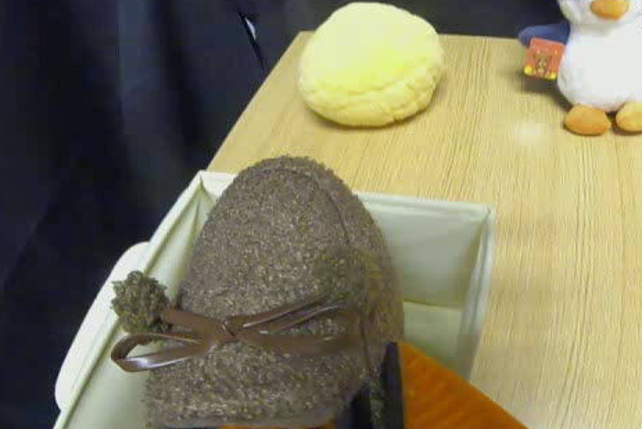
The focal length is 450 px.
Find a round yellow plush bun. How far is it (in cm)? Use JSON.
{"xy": [370, 63], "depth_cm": 45.4}
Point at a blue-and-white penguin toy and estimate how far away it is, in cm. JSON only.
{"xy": [605, 42], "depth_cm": 41.5}
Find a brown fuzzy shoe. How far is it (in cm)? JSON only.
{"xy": [283, 292], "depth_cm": 13.6}
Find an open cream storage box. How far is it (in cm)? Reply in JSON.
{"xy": [449, 257], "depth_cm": 27.2}
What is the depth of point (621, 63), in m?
0.418
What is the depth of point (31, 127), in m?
0.562
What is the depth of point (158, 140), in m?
0.832
